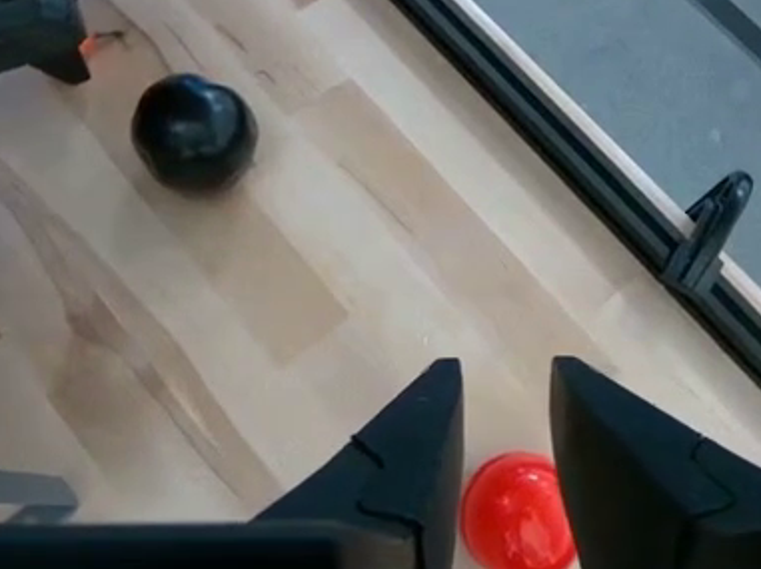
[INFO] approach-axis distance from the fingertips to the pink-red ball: 123 mm
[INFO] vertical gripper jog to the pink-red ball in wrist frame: 131 mm down
